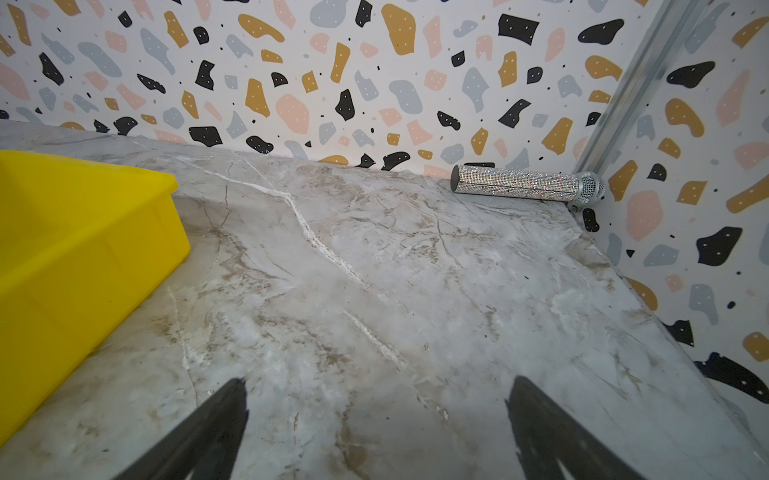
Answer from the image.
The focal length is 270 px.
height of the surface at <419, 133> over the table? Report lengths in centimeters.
5.0
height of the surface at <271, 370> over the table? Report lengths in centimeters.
0.0
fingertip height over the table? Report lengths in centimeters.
9.7
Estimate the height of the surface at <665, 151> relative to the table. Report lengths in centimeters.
9.6
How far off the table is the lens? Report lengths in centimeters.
19.5
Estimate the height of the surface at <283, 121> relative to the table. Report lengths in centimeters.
4.2
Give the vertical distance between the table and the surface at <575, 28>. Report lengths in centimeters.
20.0
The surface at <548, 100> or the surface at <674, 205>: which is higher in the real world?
surface at <548, 100>
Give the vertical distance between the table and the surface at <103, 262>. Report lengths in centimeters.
5.3
